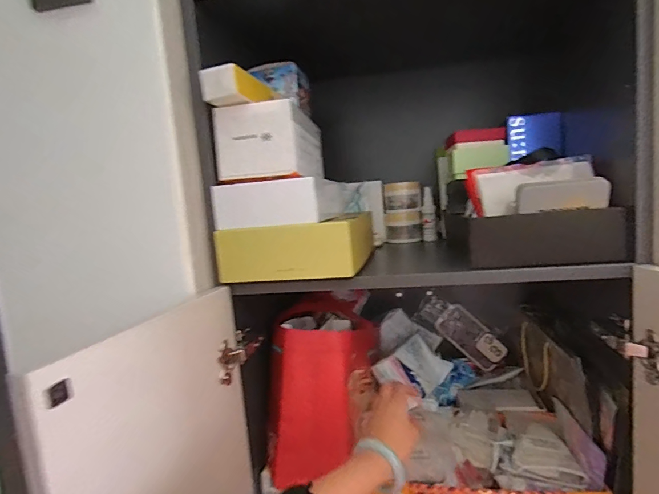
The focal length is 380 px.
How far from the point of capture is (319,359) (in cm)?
60.9

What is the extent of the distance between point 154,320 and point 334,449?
355 millimetres

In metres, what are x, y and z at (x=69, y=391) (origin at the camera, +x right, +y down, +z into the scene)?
(-0.216, 0.120, 0.322)

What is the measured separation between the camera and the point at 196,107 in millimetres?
530

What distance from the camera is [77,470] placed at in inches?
13.20

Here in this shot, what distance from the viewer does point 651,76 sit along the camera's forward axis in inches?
16.73

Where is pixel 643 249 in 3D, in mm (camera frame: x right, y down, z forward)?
(383, 4, 455)

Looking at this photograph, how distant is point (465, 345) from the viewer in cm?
92.6

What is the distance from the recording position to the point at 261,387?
2.280 feet

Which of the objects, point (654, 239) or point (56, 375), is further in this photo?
point (654, 239)

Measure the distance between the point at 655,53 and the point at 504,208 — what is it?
0.231 m

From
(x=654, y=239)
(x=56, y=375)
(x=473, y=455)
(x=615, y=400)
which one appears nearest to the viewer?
(x=56, y=375)

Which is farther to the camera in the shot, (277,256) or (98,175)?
(98,175)

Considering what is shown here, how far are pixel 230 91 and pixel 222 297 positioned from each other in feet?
0.926

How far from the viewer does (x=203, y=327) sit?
1.623 feet

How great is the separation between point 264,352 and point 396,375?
243 millimetres

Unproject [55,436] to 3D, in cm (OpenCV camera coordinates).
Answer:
(-22.3, 15.5, 31.7)

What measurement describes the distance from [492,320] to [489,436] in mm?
300

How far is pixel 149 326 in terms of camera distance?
1.336ft

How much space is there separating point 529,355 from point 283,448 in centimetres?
53.0

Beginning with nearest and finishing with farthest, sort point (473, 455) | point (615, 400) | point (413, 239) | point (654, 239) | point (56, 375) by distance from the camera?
point (56, 375)
point (654, 239)
point (615, 400)
point (473, 455)
point (413, 239)

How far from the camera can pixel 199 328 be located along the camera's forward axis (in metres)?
0.483

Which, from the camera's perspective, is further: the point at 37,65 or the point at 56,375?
the point at 37,65
